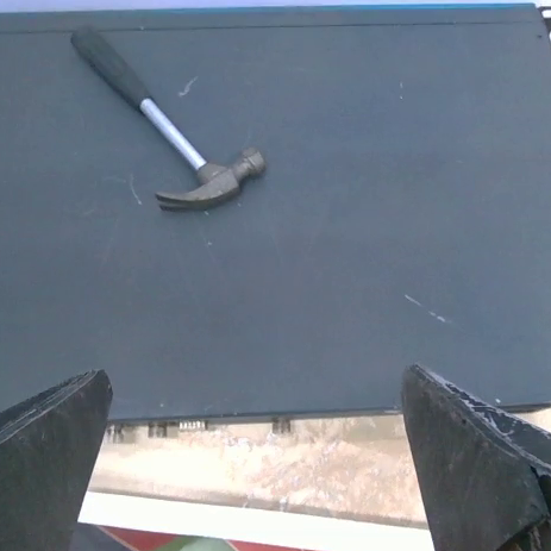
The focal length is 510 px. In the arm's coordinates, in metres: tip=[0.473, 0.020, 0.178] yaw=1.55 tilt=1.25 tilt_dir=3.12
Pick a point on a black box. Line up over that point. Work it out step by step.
Black box: pixel (246, 263)
Where the gripper would land: (264, 447)
Offset right in the image ~ -0.011 m
Offset up in the image ~ 0.095 m
Image right, in the arm's axes = (cos(yaw), sin(yaw)) = (cos(1.55), sin(1.55)) = (0.021, 1.000)
Image up, in the arm's axes = (-sin(yaw), cos(yaw)) = (-1.000, 0.021)
Move = offset right * image right + offset up * image up = -0.011 * (0.021, 1.000) + 0.095 * (-1.000, 0.021) = (-0.095, -0.009) m
New position = tip + move = (0.473, 0.020) + (-0.095, -0.009) = (0.378, 0.011) m
Distance to move = sqrt((-0.095)**2 + (-0.009)**2) = 0.095 m
Lined up before the move (within 0.02 m)? 0.095 >= 0.02, so no
